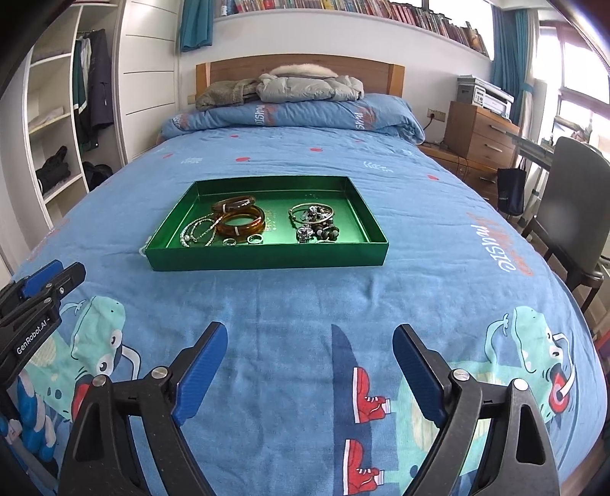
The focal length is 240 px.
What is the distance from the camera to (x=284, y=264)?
0.884ft

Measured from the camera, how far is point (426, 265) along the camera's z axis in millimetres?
290

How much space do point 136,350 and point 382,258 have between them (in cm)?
30.0

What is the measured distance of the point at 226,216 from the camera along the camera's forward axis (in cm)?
33.4

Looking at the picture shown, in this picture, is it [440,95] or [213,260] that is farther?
[440,95]

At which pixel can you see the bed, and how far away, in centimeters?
(305,305), 23.3 centimeters

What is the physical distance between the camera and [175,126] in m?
1.049

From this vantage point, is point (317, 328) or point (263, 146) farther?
point (263, 146)

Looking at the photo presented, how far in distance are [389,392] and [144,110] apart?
1877 millimetres

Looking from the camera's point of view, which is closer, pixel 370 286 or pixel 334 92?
pixel 370 286

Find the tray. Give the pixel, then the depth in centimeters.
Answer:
(267, 258), 26.1 centimeters

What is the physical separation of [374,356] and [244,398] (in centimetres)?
11.7

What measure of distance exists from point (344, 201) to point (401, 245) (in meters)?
0.145

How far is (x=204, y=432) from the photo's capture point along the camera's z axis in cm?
13.5

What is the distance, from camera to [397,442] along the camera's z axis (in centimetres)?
13.5

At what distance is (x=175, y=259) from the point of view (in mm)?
248

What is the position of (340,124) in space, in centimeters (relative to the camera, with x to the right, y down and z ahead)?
(16.0, -73.5, 111.6)

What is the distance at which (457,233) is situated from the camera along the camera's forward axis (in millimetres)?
365

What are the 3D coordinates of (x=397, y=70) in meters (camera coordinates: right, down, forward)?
(0.624, -1.373, 1.199)
